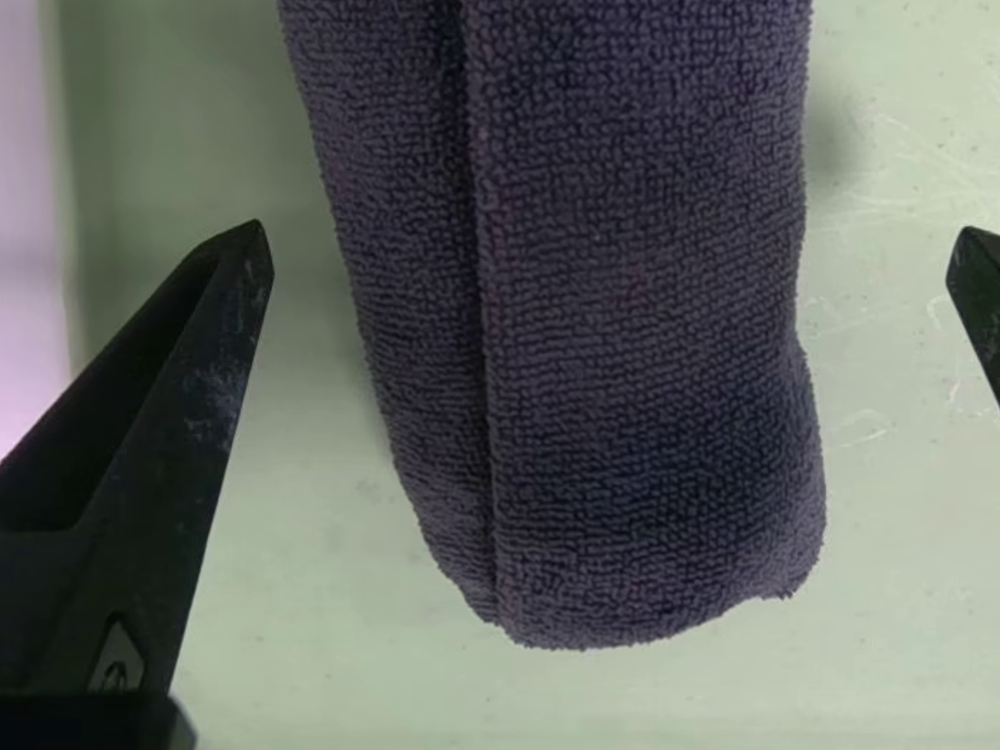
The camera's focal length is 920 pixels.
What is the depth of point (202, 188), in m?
0.142
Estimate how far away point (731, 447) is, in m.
0.117
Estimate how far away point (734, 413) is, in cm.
11.7
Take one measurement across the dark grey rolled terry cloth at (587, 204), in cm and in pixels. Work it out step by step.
Actual size ≈ 6.1 cm
Endpoints: (330, 209), (803, 200)
Size in pixels = √((803 − 330)² + (209 − 200)²) = 473 px
